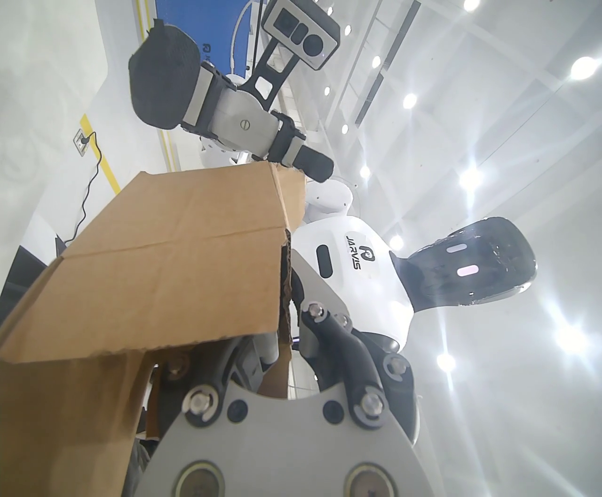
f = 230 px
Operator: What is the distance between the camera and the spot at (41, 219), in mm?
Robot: Maybe 606 mm.
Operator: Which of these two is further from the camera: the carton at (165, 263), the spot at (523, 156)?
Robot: I think the spot at (523, 156).
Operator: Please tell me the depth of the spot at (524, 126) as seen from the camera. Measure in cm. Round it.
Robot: About 273 cm from the camera.
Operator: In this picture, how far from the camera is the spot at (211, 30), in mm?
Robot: The spot at (211, 30) sits about 2157 mm away.
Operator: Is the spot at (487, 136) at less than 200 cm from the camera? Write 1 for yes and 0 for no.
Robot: 0
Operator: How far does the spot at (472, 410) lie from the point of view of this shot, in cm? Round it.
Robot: The camera is 319 cm from the spot at (472, 410).
